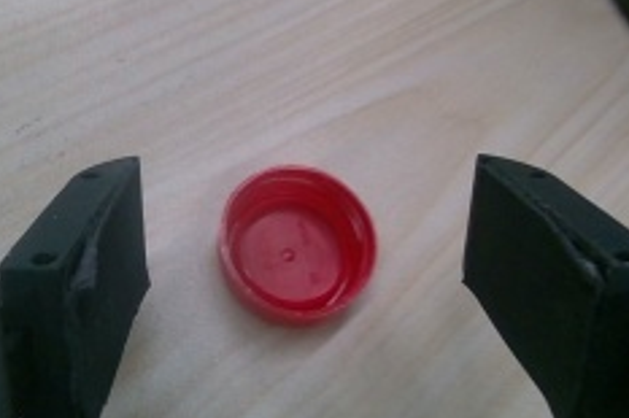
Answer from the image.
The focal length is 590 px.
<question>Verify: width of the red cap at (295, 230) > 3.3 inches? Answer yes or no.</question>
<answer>no</answer>
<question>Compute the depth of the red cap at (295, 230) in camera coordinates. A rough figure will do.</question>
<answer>13 centimeters or so.</answer>
